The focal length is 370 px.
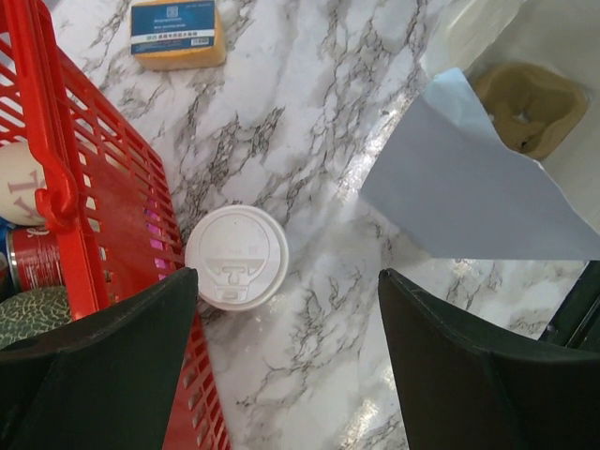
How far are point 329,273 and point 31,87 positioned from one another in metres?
0.306

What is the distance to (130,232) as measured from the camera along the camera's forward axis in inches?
11.00

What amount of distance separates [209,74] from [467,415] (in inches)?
18.21

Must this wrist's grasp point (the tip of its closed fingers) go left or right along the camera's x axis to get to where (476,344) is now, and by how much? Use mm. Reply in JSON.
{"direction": "right", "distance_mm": 41}

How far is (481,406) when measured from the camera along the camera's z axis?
0.066 meters

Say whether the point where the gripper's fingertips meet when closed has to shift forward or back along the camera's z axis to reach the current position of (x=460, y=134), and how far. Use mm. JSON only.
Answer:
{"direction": "forward", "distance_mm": 21}

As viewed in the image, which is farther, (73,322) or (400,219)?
(400,219)

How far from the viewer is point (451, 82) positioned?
0.156 metres

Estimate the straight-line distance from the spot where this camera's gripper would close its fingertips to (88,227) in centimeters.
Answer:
12.2

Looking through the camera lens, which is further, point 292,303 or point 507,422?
point 292,303

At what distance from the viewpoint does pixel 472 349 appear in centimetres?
7.0

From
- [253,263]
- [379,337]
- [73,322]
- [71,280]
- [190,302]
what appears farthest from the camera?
[379,337]

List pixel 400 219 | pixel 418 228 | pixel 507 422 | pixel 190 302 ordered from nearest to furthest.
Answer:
pixel 507 422, pixel 190 302, pixel 418 228, pixel 400 219

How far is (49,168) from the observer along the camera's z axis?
0.187 meters

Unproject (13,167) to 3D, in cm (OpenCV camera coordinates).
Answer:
(-24.6, -5.3, 30.9)

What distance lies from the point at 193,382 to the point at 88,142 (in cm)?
21.5

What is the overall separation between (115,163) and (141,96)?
0.198 meters

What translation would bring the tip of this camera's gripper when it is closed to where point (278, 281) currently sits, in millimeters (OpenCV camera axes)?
(-13, 24, 153)

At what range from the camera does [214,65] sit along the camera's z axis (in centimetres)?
44.4

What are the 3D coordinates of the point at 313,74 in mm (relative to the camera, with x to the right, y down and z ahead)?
(13, -185, 438)

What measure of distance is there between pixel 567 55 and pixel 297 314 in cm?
36.8

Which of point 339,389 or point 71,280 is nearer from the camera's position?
point 71,280

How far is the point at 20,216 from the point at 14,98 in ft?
0.328

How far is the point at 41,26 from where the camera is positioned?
8.38 inches

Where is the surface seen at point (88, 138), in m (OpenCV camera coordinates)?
(-0.150, -0.064, 0.255)

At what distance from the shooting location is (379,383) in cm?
39.3

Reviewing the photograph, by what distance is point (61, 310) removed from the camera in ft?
0.933
